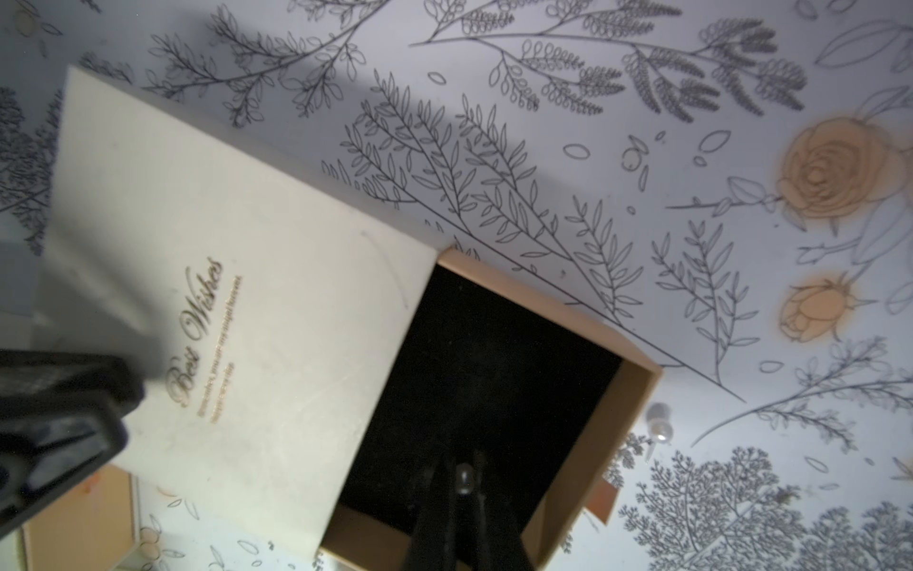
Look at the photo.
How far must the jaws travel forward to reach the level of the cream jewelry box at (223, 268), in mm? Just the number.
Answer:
11
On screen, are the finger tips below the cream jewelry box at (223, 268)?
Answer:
yes
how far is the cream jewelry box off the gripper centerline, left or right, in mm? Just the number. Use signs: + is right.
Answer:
-60
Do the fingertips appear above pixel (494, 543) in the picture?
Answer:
yes
